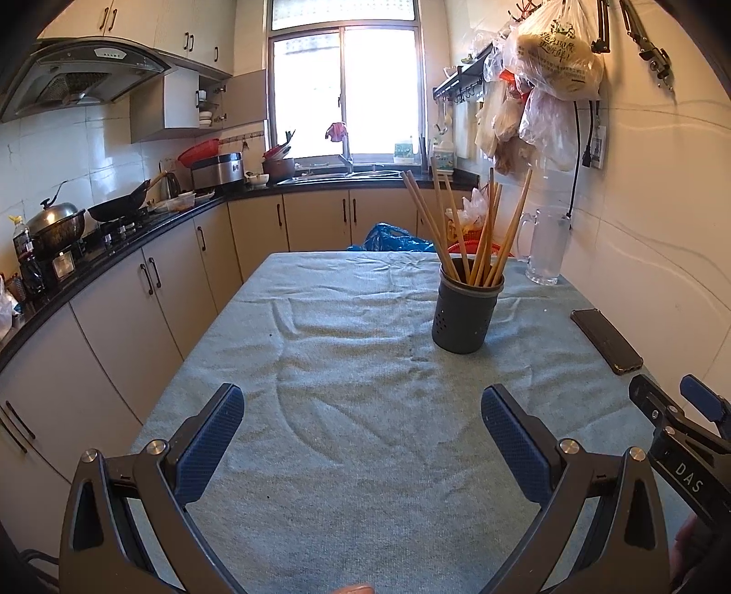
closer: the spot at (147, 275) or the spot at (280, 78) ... spot at (147, 275)
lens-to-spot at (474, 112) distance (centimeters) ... 117.5
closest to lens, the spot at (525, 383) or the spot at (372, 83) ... spot at (525, 383)
